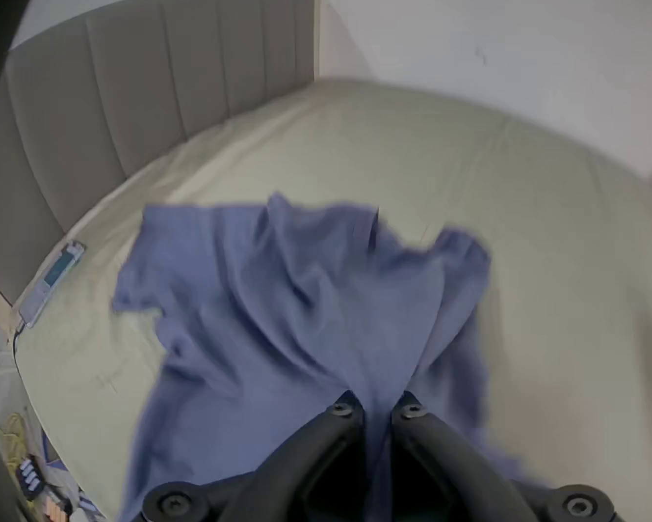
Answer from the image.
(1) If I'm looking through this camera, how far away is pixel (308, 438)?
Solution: I'd estimate 7.2 cm.
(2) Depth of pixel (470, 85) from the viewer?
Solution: Somewhere near 74.1 cm.
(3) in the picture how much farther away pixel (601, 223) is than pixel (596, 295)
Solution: My estimate is 9.6 cm.
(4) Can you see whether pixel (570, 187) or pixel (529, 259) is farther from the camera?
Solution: Pixel (570, 187) is more distant.
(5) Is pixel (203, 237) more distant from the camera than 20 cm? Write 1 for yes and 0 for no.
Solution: 1
